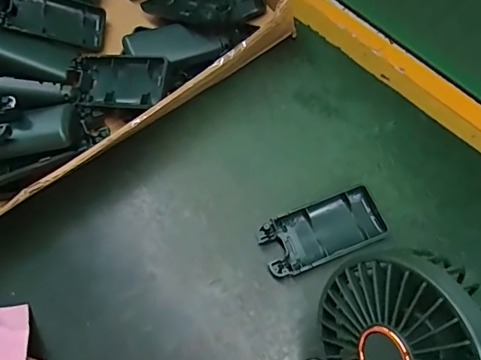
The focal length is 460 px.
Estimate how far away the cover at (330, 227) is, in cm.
35.1
